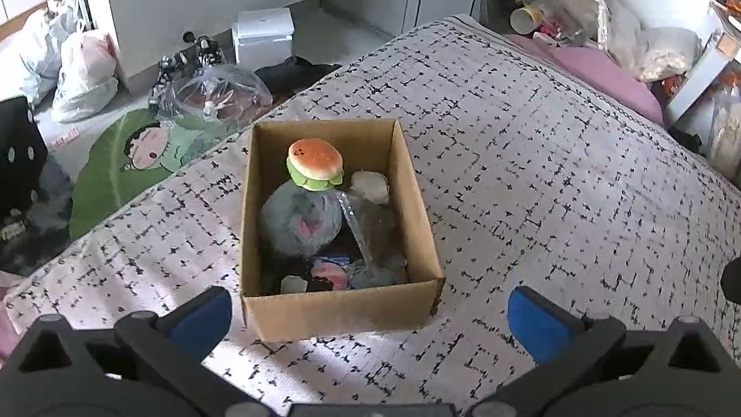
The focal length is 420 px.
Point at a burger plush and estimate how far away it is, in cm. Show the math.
Location: (314, 163)
Edges: (286, 164), (342, 164)
Size in the image = 342 - 286 = 56 px
Actual size ≈ 5.1 cm
Distance from the camera = focal length * actual size / size in the image = 420 * 5.1 / 56 = 38.2 cm
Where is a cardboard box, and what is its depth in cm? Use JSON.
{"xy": [339, 312], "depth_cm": 30.7}
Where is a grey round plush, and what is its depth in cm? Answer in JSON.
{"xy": [299, 219], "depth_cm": 37.5}
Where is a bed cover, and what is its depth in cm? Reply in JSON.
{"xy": [546, 180], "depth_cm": 51.2}
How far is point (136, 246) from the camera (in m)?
0.39
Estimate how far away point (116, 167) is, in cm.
101.9
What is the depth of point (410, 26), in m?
1.47
